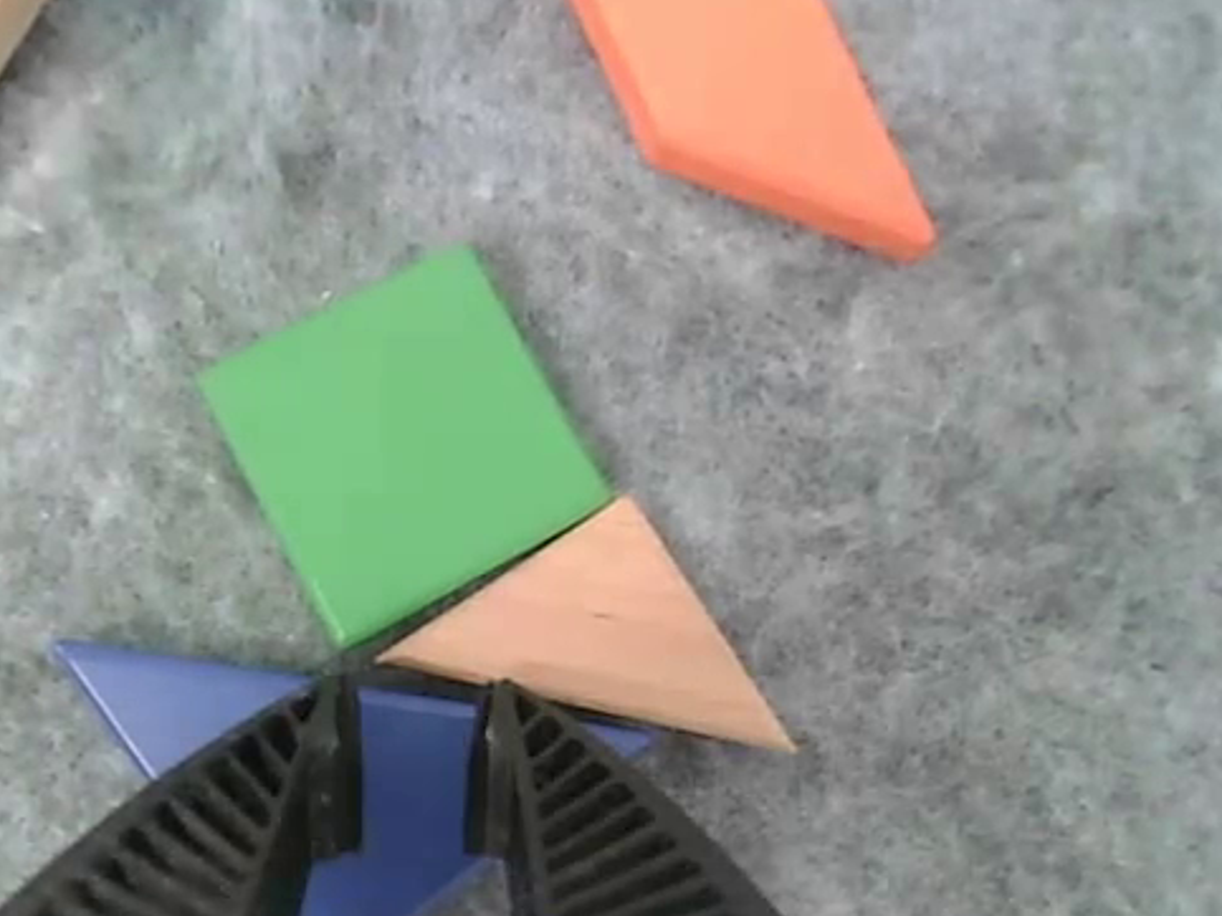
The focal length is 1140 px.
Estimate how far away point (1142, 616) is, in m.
0.142
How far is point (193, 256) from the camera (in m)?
0.141
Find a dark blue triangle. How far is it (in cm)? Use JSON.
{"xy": [383, 848], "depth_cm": 12.9}
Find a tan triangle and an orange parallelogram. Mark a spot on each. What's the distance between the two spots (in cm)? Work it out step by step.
Tan triangle: at (590, 638), depth ~ 13.0 cm
Orange parallelogram: at (729, 64), depth ~ 13.8 cm
Gap across the image ~ 7.1 cm
Depth gap = 13.8 - 13.0 = 0.8 cm
Distance = sqrt(gap across the image**2 + depth gap**2) = sqrt(7.1**2 + 0.8**2) = 7.1 cm
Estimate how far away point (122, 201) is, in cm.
14.1
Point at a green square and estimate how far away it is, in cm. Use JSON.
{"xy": [403, 436], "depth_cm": 13.1}
